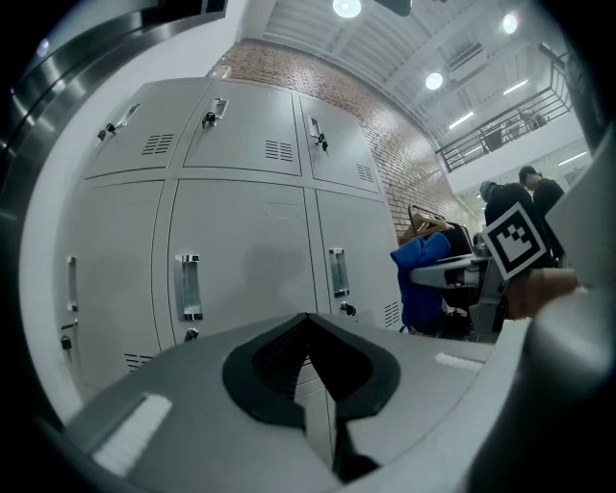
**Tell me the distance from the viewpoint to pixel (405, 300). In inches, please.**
Depth: 8.2 inches.

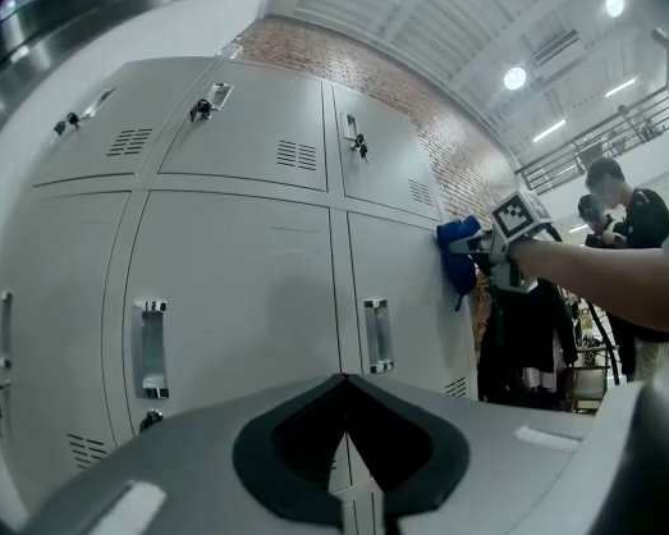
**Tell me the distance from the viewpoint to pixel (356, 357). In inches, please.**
Depth: 9.5 inches.

